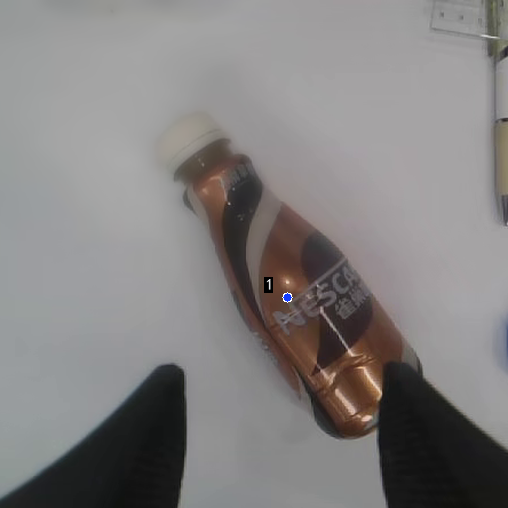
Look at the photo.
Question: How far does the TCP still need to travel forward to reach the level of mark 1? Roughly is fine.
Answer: Approx. 12 cm.

